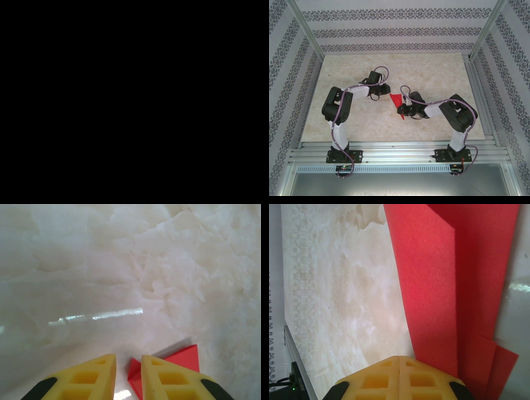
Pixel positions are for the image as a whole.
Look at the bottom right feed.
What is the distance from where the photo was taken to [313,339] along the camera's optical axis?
26.5 centimetres

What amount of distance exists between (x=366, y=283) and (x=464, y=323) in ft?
0.277

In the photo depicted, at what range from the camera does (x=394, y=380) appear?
64mm

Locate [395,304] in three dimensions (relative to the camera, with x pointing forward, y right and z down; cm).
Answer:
(10.2, -0.3, 0.0)

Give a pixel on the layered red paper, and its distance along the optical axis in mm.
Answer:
(432, 286), 71 mm

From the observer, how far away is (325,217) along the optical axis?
0.187 m

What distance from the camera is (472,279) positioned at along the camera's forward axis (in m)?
0.059

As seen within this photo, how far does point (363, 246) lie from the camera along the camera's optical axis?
12.7cm

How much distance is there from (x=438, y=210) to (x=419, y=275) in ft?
0.091

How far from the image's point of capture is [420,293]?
0.249 feet

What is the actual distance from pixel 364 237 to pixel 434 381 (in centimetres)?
11.0

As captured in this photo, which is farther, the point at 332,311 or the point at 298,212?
the point at 298,212

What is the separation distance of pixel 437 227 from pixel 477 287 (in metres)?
0.029

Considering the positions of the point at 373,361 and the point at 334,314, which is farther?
the point at 334,314

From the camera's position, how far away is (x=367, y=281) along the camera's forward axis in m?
0.126

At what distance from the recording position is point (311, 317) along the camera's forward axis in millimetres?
267

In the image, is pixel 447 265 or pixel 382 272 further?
pixel 382 272

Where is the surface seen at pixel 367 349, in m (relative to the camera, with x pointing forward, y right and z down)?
(0.133, -0.027, 0.038)
